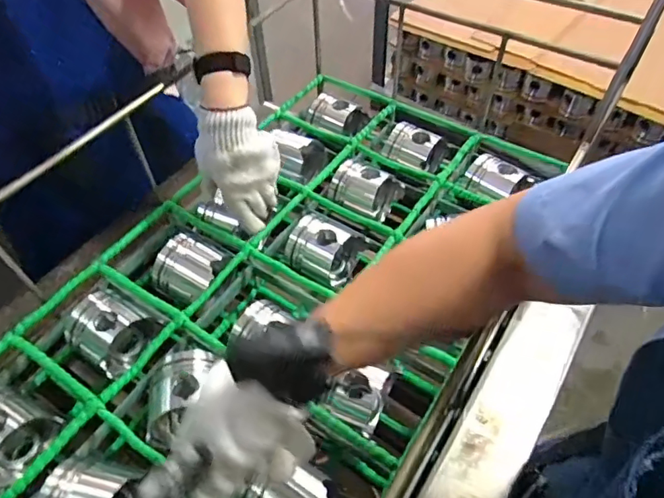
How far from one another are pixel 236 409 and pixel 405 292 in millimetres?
148

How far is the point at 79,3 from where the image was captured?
1.969ft

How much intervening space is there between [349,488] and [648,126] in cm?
126.6

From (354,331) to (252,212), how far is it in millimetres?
378

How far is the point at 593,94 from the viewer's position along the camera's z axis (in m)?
1.380

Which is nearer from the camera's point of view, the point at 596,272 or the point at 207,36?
the point at 596,272

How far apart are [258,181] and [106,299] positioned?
9.88 inches

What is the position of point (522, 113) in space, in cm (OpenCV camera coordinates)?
(58.2, -41.2, 151.6)

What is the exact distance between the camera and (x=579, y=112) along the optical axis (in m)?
1.406

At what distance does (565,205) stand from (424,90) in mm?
1529

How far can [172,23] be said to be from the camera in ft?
2.624

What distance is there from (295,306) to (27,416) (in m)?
0.350

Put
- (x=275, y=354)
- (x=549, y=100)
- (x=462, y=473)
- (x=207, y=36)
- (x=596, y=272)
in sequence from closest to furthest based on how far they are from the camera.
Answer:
(x=596, y=272)
(x=275, y=354)
(x=462, y=473)
(x=207, y=36)
(x=549, y=100)

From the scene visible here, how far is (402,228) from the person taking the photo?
697 mm

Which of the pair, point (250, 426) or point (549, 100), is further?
point (549, 100)

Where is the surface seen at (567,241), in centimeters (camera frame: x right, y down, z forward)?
(13.9, -0.4, 29.2)

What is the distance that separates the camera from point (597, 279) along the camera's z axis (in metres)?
0.288

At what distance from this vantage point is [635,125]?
52.21 inches

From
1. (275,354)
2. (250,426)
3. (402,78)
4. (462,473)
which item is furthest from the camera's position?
(402,78)

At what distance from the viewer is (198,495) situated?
15.18 inches

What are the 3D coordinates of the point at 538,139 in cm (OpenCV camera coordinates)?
(58.3, -31.1, 140.7)

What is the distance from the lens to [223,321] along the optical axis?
70.2cm

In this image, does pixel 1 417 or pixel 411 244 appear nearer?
pixel 411 244
